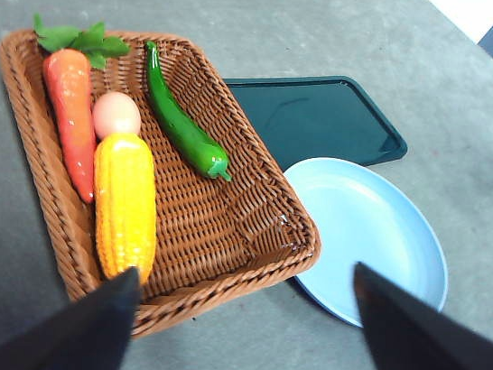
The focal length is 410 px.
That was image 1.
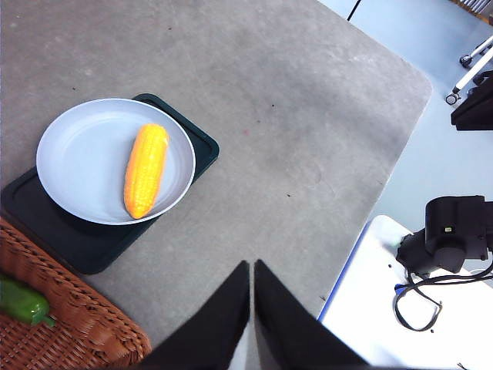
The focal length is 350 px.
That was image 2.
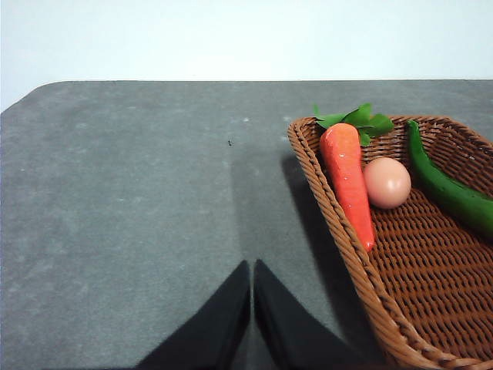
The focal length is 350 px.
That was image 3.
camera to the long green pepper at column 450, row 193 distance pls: I'd estimate 322 mm.
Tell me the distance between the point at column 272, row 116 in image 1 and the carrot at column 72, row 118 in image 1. approx 254 mm
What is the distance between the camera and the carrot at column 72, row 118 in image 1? The camera is 347 mm from the carrot at column 72, row 118 in image 1.
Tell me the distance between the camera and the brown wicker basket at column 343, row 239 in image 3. It's 222 mm away.
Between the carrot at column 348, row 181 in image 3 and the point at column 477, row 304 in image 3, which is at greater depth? The carrot at column 348, row 181 in image 3, by depth.
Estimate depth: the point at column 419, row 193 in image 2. Roughly 1786 mm from the viewpoint.
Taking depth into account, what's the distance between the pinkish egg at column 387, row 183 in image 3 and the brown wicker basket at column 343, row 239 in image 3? My estimate is 119 mm.
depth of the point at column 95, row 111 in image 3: Maybe 561 mm.
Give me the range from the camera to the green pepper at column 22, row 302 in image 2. It's 353 mm away.
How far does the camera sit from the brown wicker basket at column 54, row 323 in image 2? Around 380 mm.
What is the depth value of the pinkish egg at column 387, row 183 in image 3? I'd estimate 315 mm.
